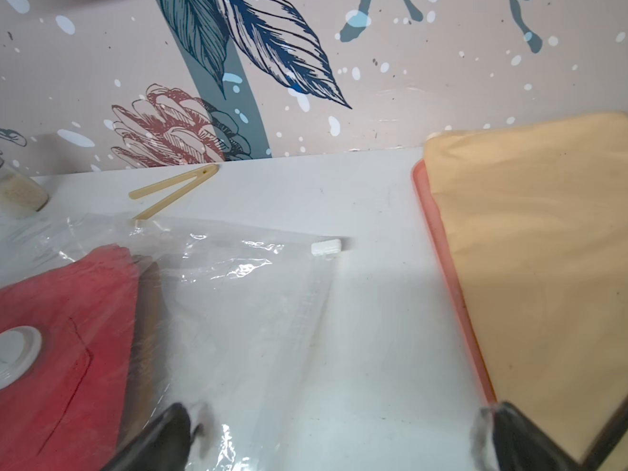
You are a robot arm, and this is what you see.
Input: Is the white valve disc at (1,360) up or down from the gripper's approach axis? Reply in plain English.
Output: For pointing at the white valve disc at (1,360), the required vertical shift in the gripper's own frame is down.
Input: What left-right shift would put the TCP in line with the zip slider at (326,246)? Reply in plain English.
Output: It comes to 1.4 cm to the left.
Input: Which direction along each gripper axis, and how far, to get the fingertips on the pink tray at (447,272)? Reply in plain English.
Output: In the gripper frame, the offset from the fingertips to the pink tray at (447,272) is 10.4 cm to the right, 8.0 cm down and 20.0 cm forward.
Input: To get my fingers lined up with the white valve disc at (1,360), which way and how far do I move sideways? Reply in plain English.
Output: For the white valve disc at (1,360): 27.3 cm to the left.
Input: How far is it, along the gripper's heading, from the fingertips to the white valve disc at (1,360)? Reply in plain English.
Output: I'd say 12.4 cm.
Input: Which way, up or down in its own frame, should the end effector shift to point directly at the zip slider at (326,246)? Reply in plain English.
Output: To aim directly at the zip slider at (326,246), the end effector must shift, in its own frame, down.
